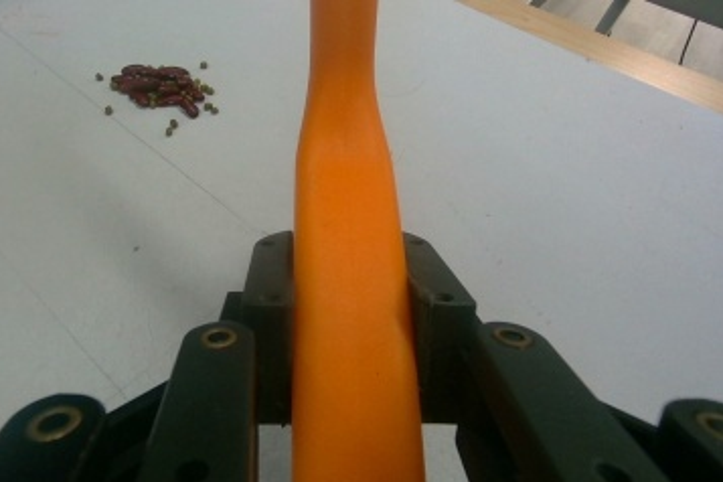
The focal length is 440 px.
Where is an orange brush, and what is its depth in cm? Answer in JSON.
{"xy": [345, 203], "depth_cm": 9.6}
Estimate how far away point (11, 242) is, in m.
0.206
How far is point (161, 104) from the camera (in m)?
0.269
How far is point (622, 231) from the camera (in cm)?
23.3
